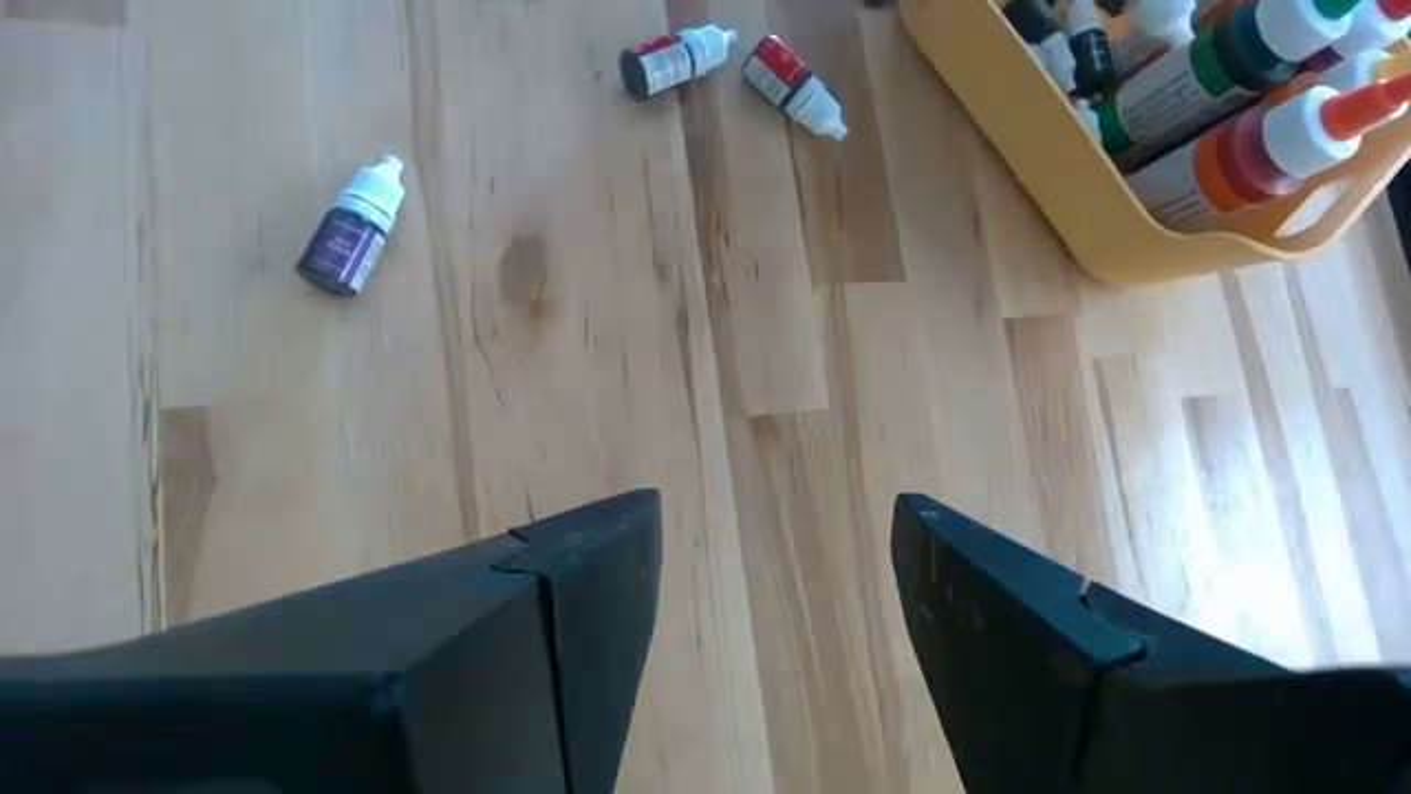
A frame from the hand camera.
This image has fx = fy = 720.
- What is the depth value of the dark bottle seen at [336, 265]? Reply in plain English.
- The camera is 217 mm from the dark bottle seen at [336, 265].
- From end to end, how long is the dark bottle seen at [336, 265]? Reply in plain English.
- Roughly 50 mm.
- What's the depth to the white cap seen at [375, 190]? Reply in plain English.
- Looks like 227 mm.
